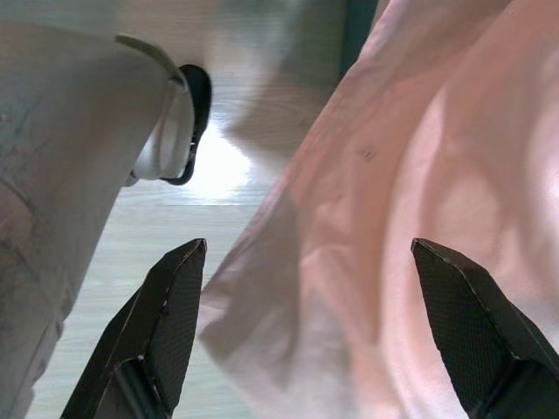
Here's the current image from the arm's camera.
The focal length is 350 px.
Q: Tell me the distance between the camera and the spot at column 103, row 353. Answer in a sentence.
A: Measured from the camera, the spot at column 103, row 353 is 0.07 m away.
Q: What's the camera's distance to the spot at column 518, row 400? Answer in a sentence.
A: Along the camera's viewing axis, the spot at column 518, row 400 is 0.07 m out.
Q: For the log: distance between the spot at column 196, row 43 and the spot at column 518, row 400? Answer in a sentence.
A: The direct distance between the spot at column 196, row 43 and the spot at column 518, row 400 works out to 0.58 m.
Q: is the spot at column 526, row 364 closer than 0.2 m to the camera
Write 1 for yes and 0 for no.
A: 1
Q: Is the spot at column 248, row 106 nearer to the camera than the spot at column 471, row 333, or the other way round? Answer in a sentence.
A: Checking the spot at column 471, row 333 against the spot at column 248, row 106, the one with less depth is the spot at column 471, row 333.
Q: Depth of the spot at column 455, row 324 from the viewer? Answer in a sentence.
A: In this image, the depth of the spot at column 455, row 324 is roughly 0.09 m.
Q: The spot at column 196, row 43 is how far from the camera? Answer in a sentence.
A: In this image, the depth of the spot at column 196, row 43 is roughly 0.54 m.
